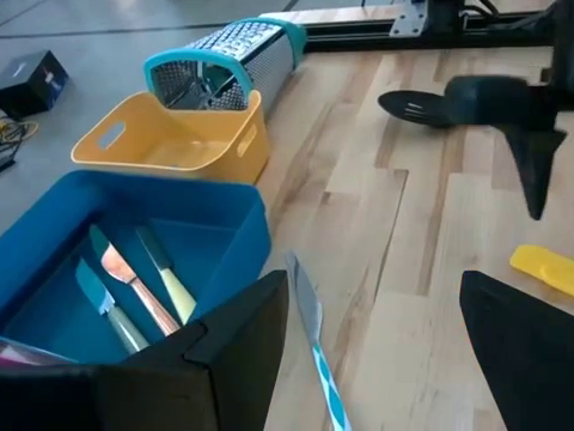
Q: How far away along the pointing direction is the table knife located at (311, 313) from the gripper fingertips? A rough figure will do. Reply in plain English.
A: The table knife located at (311, 313) is 8 inches ahead.
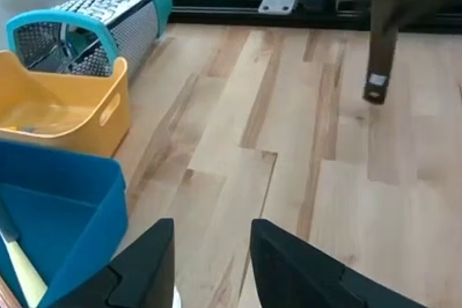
Q: How far away along the pointing direction is the yellow handle located at (30, 280) from the gripper fingertips? A rough figure will do. Reply in plain English.
A: The yellow handle located at (30, 280) is 6 inches ahead.
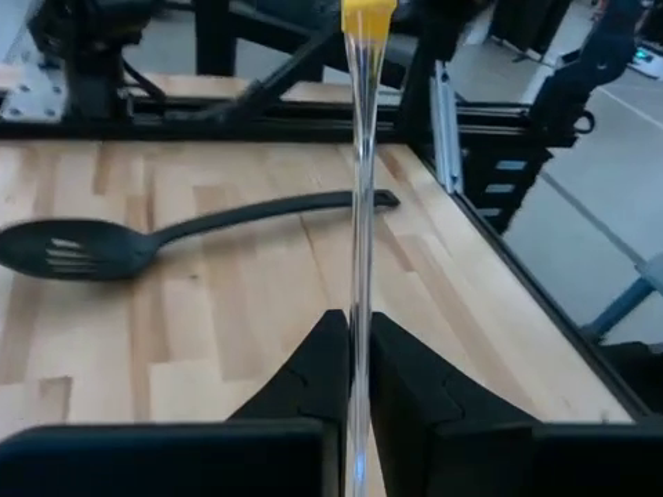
Q: How far away along the pointing direction is the thin dark handle located at (214, 221) from the gripper fingertips? A rough figure will do. Reply in plain English.
A: The thin dark handle located at (214, 221) is 10 inches ahead.
